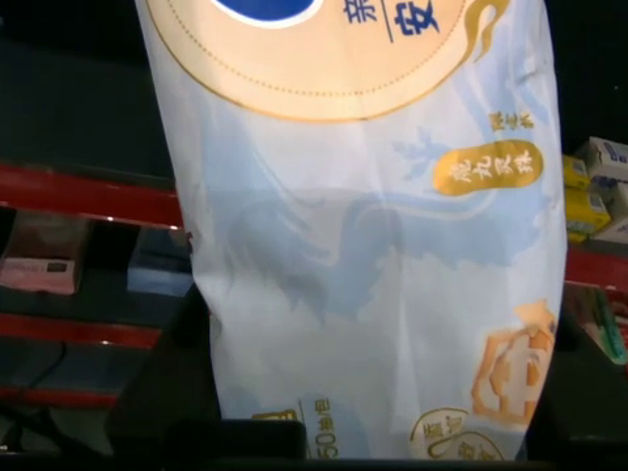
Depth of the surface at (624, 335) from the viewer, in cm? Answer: Estimated at 86.8 cm.
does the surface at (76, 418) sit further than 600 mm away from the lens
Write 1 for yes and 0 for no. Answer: 1
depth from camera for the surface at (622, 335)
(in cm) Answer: Somewhere near 86.5 cm.
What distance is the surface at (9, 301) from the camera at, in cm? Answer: 69.8 cm or so.
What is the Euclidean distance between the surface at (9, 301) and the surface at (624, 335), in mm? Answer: I get 1143 mm.
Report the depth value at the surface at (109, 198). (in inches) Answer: Depth: 15.1 in.
